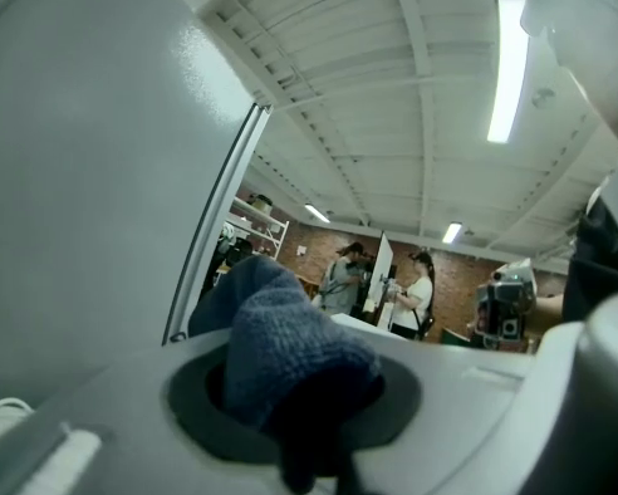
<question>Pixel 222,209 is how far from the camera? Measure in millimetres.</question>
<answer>Roughly 388 mm.</answer>
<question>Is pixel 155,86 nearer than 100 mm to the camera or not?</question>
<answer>No.</answer>
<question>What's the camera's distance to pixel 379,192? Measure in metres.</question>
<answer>Roughly 3.637 m.</answer>
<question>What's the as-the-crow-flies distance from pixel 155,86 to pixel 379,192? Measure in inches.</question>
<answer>Roughly 154.9 in.</answer>
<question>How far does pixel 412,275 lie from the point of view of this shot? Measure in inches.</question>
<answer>Roughly 179.1 in.</answer>
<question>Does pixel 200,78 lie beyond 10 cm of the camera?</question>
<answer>Yes.</answer>
